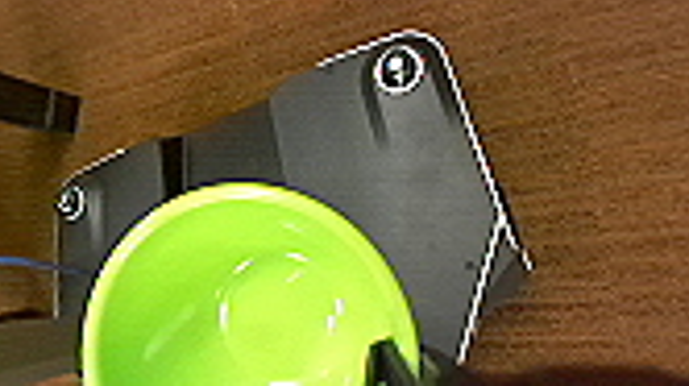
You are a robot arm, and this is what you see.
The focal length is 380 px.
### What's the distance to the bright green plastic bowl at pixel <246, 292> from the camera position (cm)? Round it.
17 cm

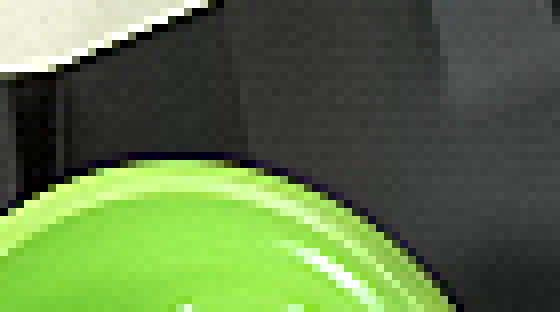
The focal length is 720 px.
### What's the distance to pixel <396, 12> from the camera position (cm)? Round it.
44 cm

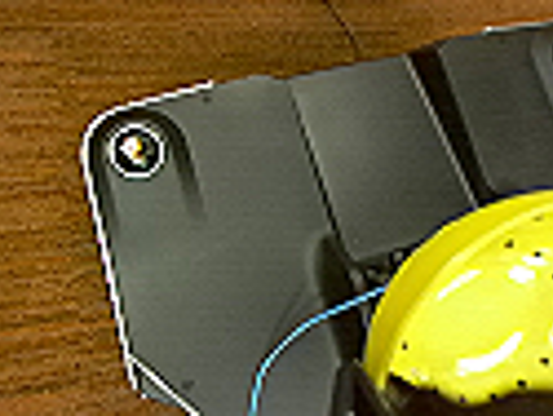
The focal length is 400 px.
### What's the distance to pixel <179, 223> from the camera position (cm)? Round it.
41 cm

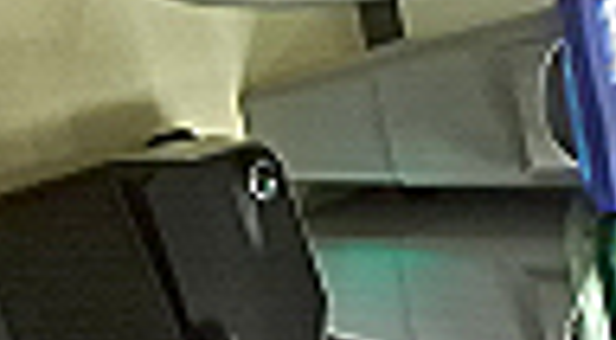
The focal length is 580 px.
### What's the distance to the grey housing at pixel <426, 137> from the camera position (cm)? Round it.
89 cm

